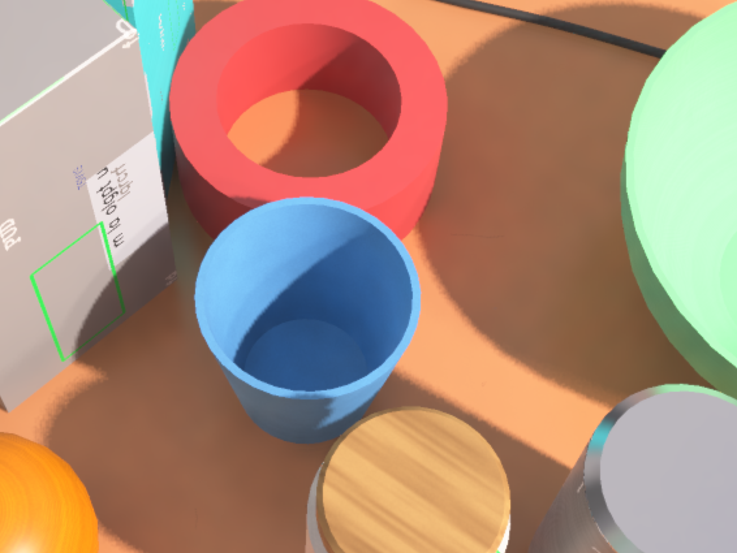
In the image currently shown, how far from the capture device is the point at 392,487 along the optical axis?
1.342 ft

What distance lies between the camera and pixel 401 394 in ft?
1.790

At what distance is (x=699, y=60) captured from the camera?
0.551 meters

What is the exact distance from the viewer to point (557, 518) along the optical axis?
0.449 metres

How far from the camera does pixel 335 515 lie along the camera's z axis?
40.4cm

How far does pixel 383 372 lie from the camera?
1.526 ft

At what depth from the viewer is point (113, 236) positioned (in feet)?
1.623

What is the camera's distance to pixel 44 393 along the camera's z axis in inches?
21.16
